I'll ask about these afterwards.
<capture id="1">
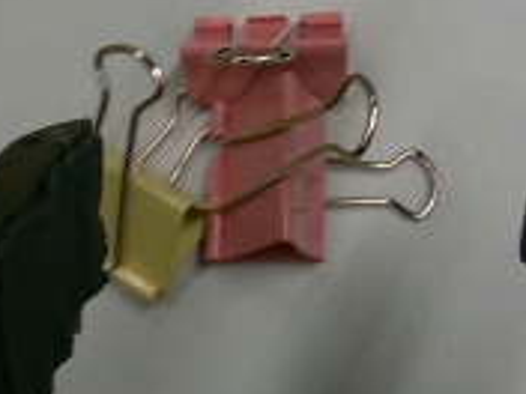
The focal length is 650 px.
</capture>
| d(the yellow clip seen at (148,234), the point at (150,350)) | 3 centimetres. |
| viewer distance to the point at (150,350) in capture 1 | 16 centimetres. |
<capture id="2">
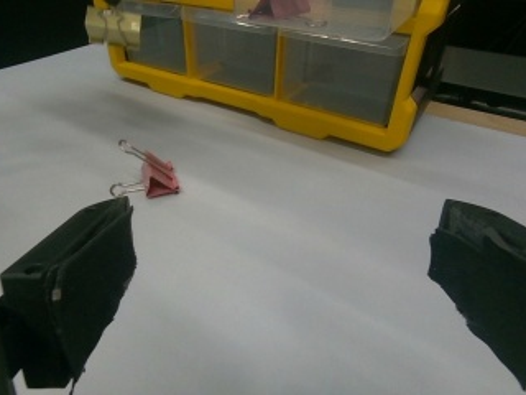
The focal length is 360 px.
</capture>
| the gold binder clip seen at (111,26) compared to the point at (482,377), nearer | The point at (482,377). |
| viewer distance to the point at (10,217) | 27 centimetres. |
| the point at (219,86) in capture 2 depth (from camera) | 41 centimetres. |
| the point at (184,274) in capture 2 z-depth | 23 centimetres. |
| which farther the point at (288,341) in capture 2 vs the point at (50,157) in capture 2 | The point at (50,157) in capture 2. |
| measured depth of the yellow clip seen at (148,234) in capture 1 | 15 centimetres. |
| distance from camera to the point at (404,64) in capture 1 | 18 centimetres. |
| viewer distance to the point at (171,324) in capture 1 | 16 centimetres. |
